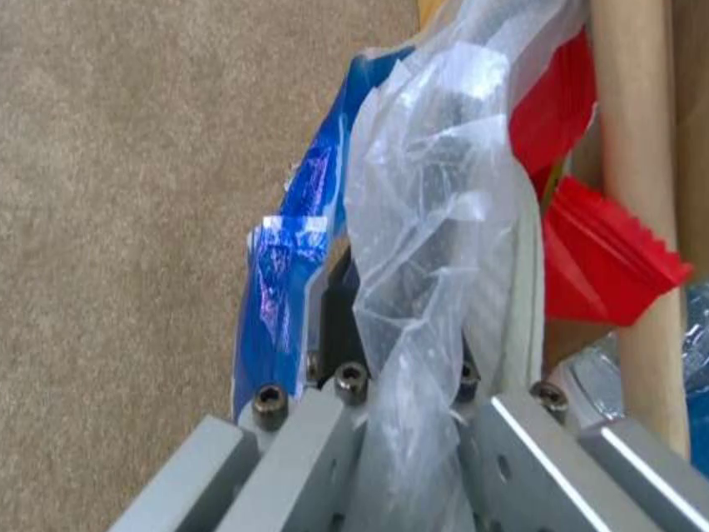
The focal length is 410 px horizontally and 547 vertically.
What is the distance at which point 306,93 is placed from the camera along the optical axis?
0.497 m

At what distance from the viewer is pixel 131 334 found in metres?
0.359

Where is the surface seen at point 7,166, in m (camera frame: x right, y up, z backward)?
(-0.333, 0.071, -0.379)

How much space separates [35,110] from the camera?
40.5 cm

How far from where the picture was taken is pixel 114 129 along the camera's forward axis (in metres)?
0.420

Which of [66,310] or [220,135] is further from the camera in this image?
[220,135]

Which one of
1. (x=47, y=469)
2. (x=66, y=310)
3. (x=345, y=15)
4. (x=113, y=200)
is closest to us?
(x=47, y=469)

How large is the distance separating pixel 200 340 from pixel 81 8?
0.332 metres

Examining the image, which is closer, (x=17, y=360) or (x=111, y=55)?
(x=17, y=360)

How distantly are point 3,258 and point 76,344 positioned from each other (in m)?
0.092

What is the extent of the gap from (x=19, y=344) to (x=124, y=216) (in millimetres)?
120

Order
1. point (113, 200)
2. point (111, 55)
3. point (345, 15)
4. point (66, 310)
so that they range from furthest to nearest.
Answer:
point (345, 15), point (111, 55), point (113, 200), point (66, 310)

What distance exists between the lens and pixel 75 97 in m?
0.420

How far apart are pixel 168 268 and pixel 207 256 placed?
3.7 cm

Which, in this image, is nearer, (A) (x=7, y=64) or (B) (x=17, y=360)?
(B) (x=17, y=360)

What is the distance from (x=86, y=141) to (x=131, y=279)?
12.7cm

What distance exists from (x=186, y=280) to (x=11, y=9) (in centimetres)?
31.1

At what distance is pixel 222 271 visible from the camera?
39.8 centimetres

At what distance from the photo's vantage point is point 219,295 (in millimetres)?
390

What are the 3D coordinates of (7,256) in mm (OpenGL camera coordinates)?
(-312, 7, -353)

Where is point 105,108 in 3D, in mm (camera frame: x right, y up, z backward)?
(-264, 125, -425)

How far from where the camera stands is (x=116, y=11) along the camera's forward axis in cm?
46.9

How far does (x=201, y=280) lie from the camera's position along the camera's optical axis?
39.0cm
